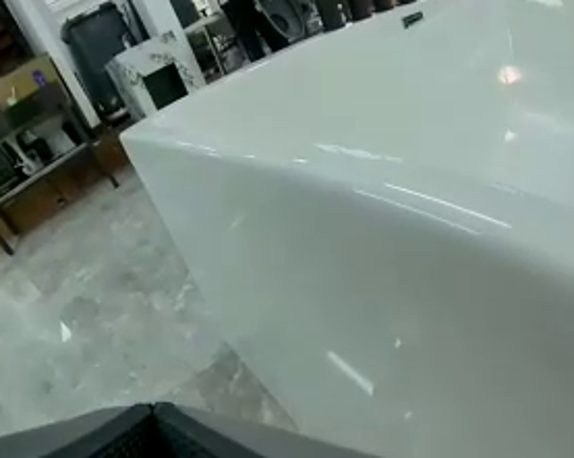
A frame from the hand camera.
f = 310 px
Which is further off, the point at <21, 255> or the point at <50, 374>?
point at <21, 255>
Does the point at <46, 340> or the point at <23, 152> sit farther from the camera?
point at <23, 152>
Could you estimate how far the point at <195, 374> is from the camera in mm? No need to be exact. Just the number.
683
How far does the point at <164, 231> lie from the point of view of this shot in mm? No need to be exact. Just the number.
1280
